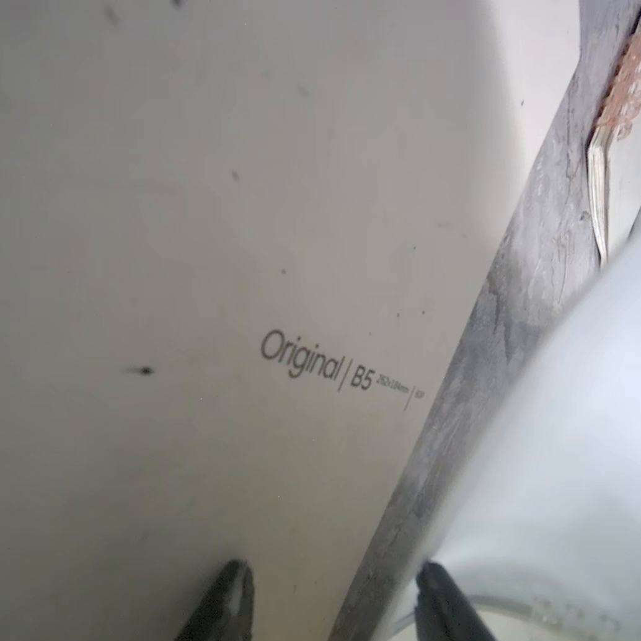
The cream-beige card notebook cover at pixel (75,258) is positioned to the gripper's left.
In the wrist view, the vertical jog that puts the tool tip in line with the cream-beige card notebook cover at pixel (75,258) is 7.5 cm up.
